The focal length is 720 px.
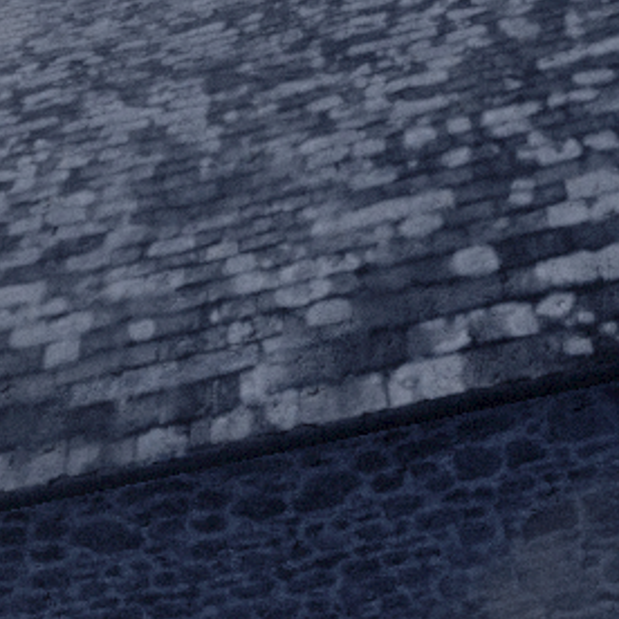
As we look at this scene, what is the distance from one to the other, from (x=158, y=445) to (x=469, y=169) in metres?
3.19

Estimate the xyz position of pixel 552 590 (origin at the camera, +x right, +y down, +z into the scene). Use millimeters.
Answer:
(1842, 2123, 5086)

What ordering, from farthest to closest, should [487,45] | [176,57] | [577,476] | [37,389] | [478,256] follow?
1. [176,57]
2. [487,45]
3. [37,389]
4. [478,256]
5. [577,476]

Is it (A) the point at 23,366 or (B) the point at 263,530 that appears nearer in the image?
(B) the point at 263,530

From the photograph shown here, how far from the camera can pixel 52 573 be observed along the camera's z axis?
5684mm

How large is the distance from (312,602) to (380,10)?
575 cm

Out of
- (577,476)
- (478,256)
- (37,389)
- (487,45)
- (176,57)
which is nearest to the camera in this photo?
(577,476)

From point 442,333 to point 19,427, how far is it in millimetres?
3142

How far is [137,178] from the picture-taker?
22.9ft

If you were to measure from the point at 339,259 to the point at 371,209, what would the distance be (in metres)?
0.54

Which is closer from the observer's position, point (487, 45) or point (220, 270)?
point (220, 270)

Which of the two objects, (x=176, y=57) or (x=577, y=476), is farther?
(x=176, y=57)

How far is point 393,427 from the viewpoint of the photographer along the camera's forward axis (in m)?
4.83

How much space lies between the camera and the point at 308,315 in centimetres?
544

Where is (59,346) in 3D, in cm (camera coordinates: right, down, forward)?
(-185, 30, 599)

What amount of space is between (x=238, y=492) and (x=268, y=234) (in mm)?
2083

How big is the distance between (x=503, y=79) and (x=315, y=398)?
3.44 metres

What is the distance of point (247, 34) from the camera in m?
7.94

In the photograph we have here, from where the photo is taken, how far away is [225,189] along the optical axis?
258 inches

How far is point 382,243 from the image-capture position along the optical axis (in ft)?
18.4

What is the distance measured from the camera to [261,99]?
7193 mm

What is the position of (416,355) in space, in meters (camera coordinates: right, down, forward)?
(0.77, 0.33, 4.95)

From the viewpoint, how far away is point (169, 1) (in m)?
8.79
